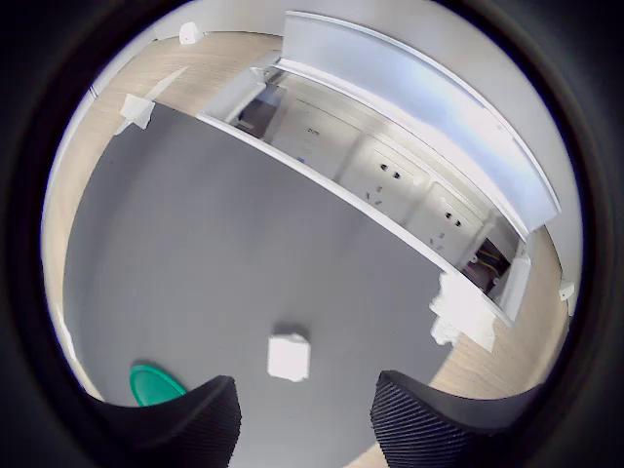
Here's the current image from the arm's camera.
From the camera's viewpoint, the farther of pixel 143,316 and pixel 376,189 is pixel 376,189.
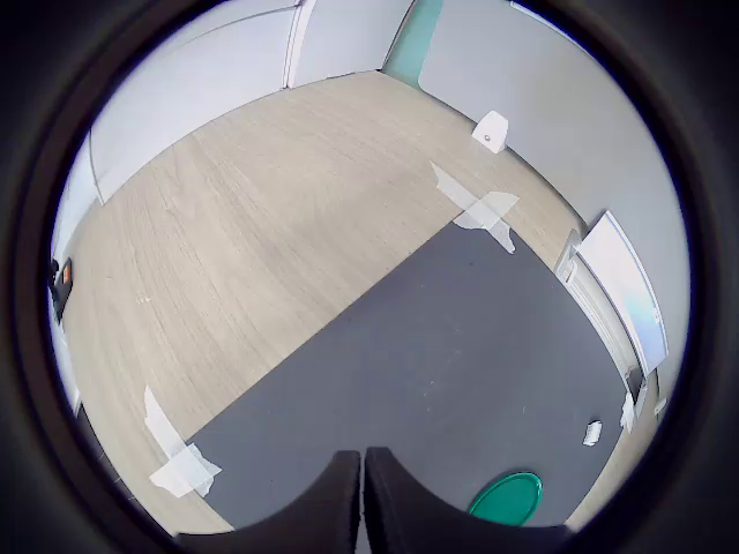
From the camera's viewpoint, the farther of pixel 417,323 and pixel 439,96 is pixel 439,96.
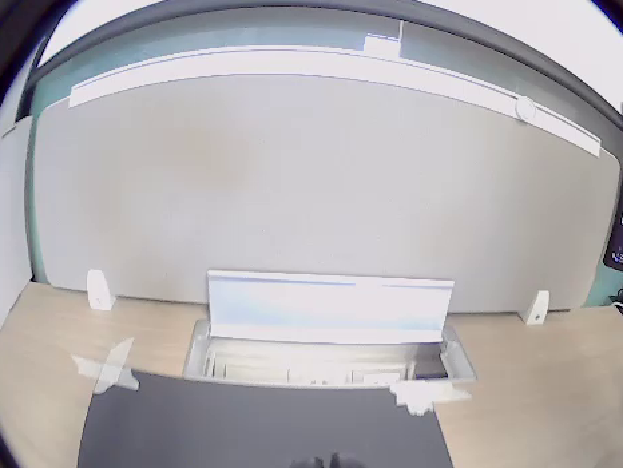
From the camera's viewpoint, the farther of pixel 282,437 and pixel 349,40 is pixel 349,40.
